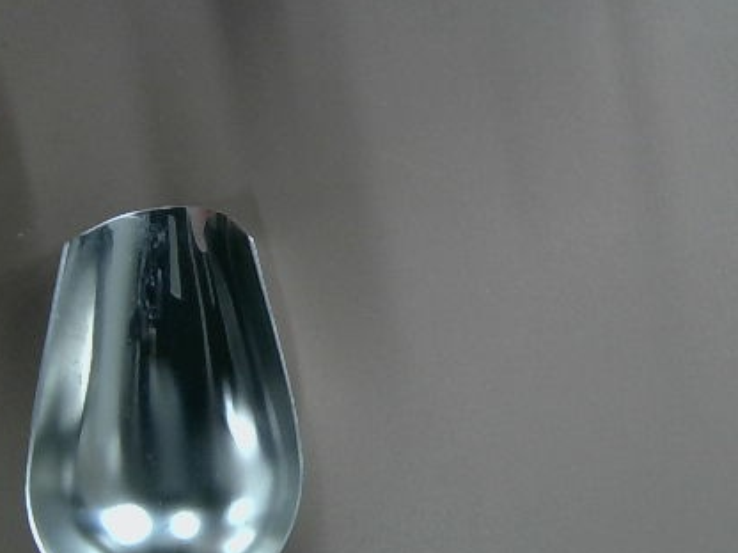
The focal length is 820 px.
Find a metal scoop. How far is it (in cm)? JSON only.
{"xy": [167, 465], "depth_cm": 29.3}
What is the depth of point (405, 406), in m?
0.33
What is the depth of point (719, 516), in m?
0.34
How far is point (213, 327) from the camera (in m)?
0.30
